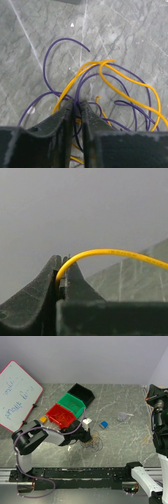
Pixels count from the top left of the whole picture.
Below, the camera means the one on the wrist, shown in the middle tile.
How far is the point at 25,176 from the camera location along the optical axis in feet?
2.097

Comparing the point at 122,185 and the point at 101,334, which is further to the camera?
the point at 122,185

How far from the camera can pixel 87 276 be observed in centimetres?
83.6

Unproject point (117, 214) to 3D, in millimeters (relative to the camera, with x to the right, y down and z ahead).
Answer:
(87, -99, 730)

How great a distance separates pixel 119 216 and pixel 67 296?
2.169 ft

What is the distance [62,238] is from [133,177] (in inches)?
9.87

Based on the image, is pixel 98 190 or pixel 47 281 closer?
pixel 47 281

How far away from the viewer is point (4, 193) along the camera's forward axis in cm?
66.4

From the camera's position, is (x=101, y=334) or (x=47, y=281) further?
(x=47, y=281)

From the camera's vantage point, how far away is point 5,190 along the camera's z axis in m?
0.659

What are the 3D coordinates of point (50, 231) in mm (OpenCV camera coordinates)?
(-91, -56, 750)

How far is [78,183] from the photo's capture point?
662mm

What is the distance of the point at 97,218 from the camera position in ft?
2.407

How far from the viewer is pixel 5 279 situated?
852 mm

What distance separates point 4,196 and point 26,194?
0.172ft

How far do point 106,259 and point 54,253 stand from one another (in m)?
0.159

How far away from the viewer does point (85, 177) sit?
2.143 ft

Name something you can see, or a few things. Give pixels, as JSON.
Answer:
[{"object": "separate yellow cable", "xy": [163, 265]}]
